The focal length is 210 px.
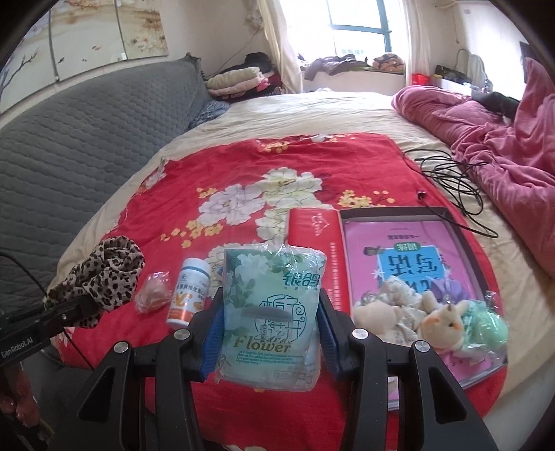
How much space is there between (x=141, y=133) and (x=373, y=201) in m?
1.107

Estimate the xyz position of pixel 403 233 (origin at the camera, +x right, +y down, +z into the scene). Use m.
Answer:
(0.223, -0.006, 0.320)

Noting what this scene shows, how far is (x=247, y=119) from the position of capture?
3.378ft

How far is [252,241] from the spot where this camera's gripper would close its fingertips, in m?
0.243

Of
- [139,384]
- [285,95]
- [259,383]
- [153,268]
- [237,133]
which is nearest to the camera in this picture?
[139,384]

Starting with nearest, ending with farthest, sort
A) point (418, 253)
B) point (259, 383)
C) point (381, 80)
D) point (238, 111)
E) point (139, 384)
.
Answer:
1. point (139, 384)
2. point (259, 383)
3. point (418, 253)
4. point (238, 111)
5. point (381, 80)

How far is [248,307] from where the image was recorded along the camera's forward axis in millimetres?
98

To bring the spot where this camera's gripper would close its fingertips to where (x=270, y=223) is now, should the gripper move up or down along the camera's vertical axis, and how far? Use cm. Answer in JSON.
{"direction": "up", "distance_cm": 6.1}

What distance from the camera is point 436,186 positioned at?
0.402 m

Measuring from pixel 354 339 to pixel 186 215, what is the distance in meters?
0.474

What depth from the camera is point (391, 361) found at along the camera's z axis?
0.206 feet

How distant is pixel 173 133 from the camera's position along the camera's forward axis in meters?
1.109

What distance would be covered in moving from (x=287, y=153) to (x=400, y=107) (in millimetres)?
710

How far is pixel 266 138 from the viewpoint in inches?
29.30

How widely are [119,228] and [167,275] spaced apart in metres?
0.332

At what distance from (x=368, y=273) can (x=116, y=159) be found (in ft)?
3.383

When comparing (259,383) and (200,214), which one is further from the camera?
(200,214)

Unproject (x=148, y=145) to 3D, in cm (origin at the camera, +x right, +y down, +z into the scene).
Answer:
(-66.0, -49.0, 92.3)

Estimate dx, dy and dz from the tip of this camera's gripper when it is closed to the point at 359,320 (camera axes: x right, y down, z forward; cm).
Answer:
(8.5, 4.5, 6.0)

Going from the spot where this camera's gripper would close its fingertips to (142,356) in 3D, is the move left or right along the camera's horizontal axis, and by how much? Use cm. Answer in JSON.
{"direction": "left", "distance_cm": 5.3}

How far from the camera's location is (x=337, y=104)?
3.474 ft

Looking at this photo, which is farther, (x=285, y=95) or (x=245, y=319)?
(x=285, y=95)

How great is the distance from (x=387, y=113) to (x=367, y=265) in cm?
101.0

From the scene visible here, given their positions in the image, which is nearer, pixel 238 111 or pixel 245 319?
pixel 245 319

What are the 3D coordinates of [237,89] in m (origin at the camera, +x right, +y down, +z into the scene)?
(-0.319, -1.309, 1.547)

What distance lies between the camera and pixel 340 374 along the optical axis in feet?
0.207

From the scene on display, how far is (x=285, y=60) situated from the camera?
1800mm
